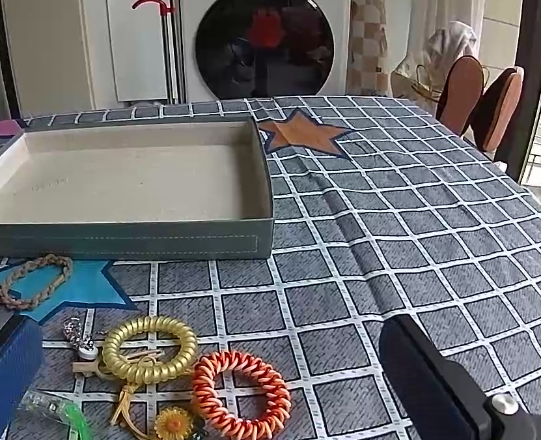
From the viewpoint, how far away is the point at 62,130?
0.429m

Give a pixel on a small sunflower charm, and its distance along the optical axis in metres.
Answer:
[174, 425], 0.177 metres

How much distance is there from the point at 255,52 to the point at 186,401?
1.316 m

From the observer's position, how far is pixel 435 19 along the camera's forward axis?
1.143m

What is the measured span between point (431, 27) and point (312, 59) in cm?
45.2

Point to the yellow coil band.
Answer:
[150,350]

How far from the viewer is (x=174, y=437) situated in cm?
17.4

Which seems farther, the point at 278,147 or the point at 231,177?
the point at 278,147

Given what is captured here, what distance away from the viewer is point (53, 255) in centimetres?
27.7

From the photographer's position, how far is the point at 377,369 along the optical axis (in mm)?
223

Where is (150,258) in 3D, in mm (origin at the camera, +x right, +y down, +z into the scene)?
(-90, 29, 291)

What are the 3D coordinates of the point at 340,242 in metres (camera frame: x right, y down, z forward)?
(0.057, 0.018, 0.322)

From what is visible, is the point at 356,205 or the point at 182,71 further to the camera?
the point at 182,71

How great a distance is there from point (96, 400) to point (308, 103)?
1.686ft

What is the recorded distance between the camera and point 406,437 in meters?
0.184

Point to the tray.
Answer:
(109, 246)

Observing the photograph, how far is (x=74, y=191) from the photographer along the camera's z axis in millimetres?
363

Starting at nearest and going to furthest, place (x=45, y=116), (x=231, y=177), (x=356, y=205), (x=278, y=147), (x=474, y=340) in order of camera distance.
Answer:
(x=474, y=340) < (x=356, y=205) < (x=231, y=177) < (x=278, y=147) < (x=45, y=116)

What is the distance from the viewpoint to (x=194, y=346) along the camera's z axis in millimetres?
222

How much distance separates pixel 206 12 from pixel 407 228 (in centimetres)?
118.0
